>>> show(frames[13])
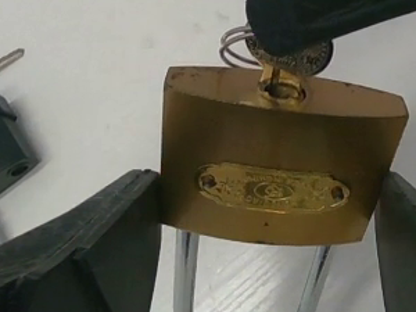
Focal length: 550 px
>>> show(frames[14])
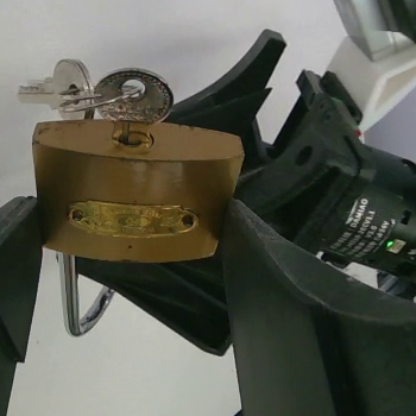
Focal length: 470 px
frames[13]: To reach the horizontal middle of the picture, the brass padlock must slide left.
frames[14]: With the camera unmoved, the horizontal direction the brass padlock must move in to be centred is right.
